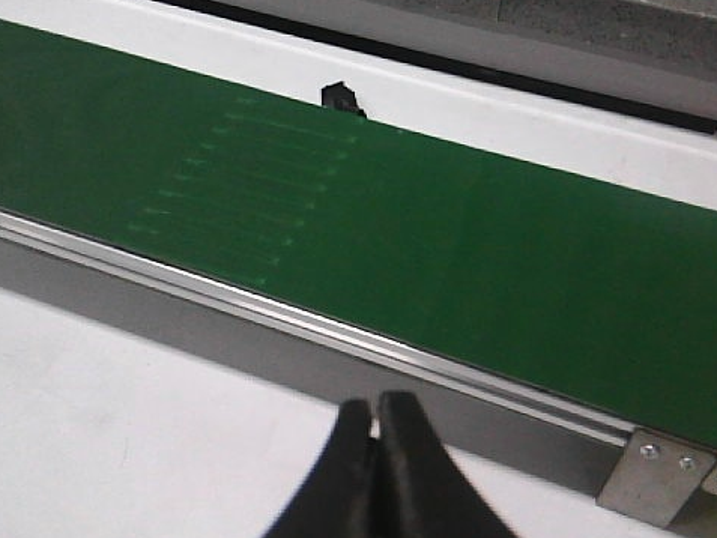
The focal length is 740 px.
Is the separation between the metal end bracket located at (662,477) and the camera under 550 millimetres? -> Yes
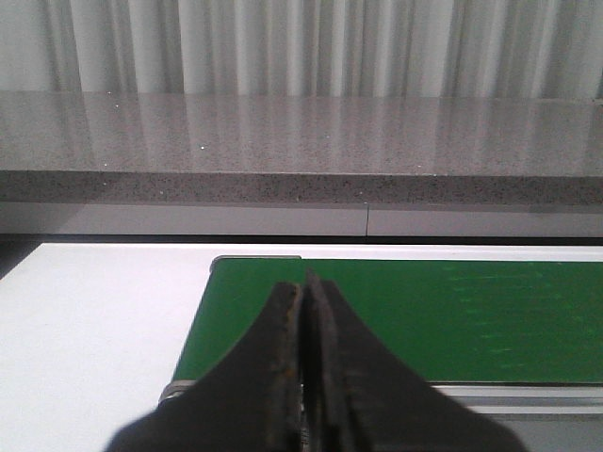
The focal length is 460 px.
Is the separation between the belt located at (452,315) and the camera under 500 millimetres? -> Yes
